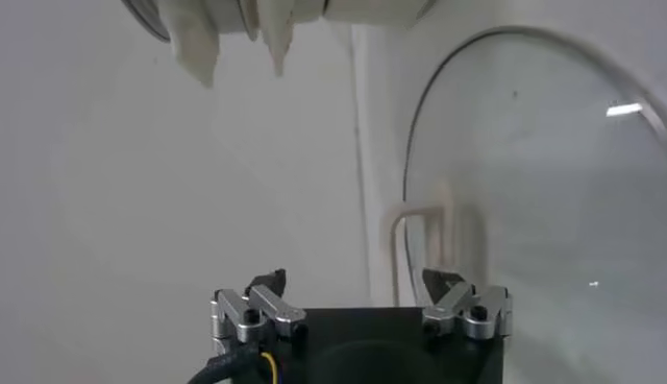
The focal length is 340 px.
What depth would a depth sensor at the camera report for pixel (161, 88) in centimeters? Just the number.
54.4
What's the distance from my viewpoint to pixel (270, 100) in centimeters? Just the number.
57.3
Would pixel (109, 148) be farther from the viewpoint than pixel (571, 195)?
Yes.
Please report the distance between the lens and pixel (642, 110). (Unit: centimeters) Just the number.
12.8
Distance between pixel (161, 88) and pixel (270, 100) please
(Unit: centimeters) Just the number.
17.3
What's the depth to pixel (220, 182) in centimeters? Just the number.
57.4
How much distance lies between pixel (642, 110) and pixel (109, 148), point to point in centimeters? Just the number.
63.3
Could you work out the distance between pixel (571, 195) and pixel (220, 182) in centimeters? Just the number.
51.5
